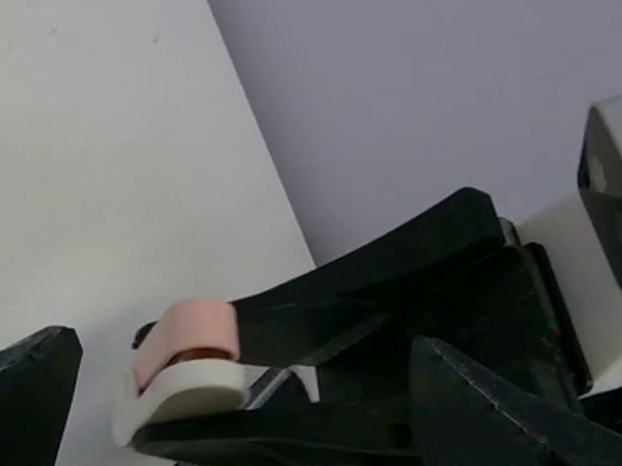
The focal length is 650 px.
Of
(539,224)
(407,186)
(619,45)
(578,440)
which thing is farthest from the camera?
(407,186)

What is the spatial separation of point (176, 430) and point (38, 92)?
14.45 inches

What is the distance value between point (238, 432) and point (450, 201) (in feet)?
0.321

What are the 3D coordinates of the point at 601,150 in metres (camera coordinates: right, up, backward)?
(0.075, 0.021, -0.176)

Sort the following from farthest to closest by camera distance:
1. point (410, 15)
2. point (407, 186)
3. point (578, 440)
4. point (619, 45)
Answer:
point (407, 186) → point (410, 15) → point (619, 45) → point (578, 440)

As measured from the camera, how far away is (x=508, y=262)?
0.202 m

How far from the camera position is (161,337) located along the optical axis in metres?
0.188

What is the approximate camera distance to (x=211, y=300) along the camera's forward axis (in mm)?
192

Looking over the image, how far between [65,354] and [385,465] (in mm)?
115

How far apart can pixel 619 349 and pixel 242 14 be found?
67.0 cm

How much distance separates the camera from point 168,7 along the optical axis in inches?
25.92

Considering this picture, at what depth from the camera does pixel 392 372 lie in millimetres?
227

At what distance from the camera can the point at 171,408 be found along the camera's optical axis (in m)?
0.185

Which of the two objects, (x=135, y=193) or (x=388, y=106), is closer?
(x=135, y=193)

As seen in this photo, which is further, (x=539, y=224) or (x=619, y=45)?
(x=619, y=45)

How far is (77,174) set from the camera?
19.05 inches

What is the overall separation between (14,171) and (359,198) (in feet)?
1.406

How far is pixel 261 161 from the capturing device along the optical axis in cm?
72.7

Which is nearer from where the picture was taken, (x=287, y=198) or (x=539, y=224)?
(x=539, y=224)

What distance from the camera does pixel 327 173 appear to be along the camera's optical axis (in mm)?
782

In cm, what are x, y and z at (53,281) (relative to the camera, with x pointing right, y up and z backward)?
(-17.7, -3.3, -43.6)

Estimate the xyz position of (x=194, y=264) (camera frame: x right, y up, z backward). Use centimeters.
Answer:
(-10.4, -2.8, -57.5)

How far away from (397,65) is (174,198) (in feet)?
0.962
